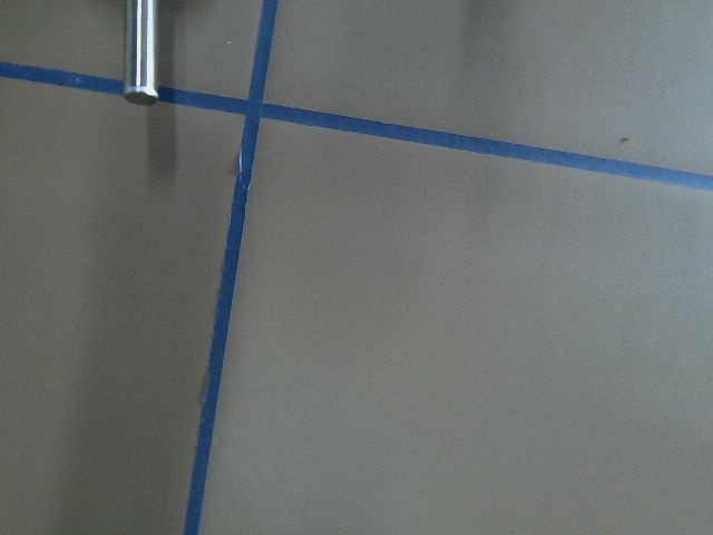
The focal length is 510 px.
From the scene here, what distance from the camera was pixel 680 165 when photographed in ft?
1.205

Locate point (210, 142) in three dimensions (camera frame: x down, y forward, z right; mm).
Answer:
(-84, 349, -100)

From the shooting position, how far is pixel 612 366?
0.368m

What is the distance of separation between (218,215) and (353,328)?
0.120m

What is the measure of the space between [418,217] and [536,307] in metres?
0.105

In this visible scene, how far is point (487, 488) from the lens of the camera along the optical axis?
14.34 inches

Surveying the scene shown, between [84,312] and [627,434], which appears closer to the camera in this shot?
[84,312]

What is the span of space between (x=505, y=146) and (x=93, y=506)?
37.7 centimetres

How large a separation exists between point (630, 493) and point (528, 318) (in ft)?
0.485

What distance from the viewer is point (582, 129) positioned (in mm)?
363

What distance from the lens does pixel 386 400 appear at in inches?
14.14

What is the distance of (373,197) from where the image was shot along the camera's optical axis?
356 millimetres

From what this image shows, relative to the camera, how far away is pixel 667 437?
14.61 inches

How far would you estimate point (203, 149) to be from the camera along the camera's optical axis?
34.9 centimetres

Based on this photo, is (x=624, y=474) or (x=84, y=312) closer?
(x=84, y=312)

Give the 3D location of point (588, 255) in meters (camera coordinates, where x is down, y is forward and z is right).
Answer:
(-0.007, 0.365, 0.164)

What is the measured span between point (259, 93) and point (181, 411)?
22.4 cm

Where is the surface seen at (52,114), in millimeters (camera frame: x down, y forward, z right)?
(-101, 343, -204)

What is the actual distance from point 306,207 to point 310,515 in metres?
0.213

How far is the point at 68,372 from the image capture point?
0.348 meters
